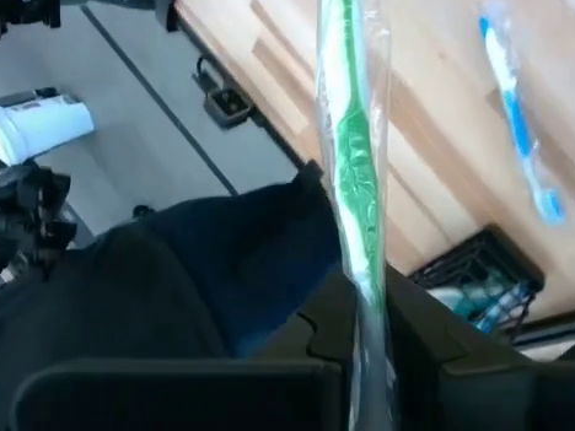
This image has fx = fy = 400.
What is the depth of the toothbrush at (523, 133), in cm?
34.2
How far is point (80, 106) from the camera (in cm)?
287.3
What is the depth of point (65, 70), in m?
2.785
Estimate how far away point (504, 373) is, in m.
0.042
